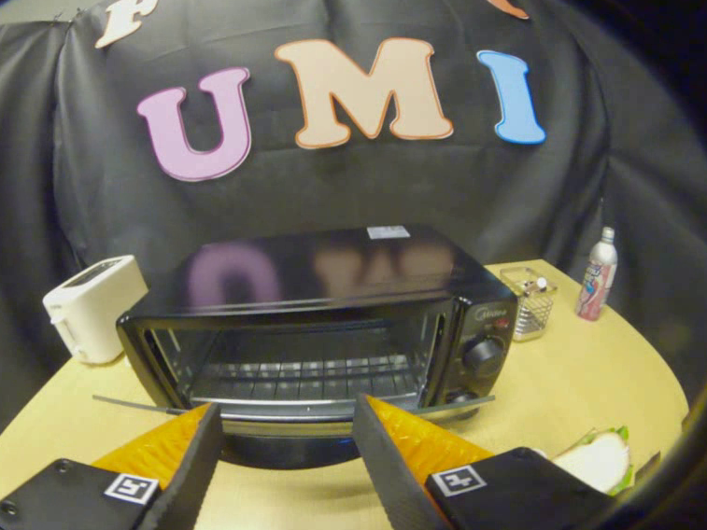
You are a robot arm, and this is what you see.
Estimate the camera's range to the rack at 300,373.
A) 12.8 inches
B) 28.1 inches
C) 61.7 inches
A
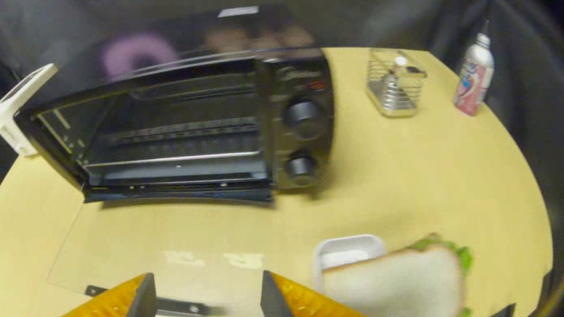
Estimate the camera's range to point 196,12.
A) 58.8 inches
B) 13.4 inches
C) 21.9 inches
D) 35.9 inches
C
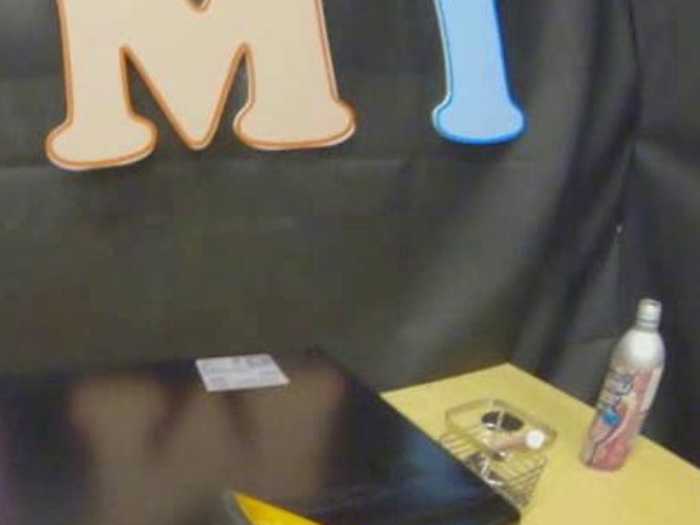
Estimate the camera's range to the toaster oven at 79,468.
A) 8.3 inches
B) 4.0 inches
A
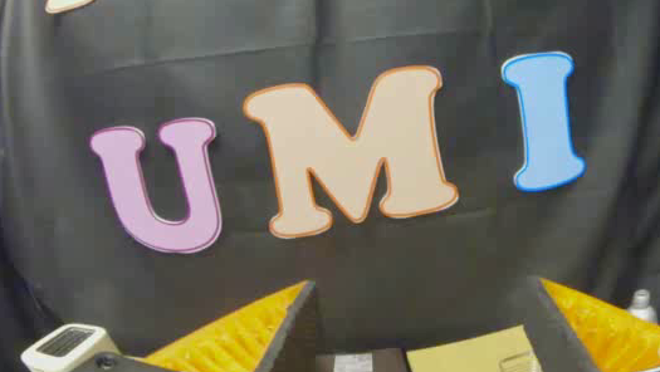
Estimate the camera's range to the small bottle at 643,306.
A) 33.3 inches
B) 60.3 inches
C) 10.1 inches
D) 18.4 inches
D
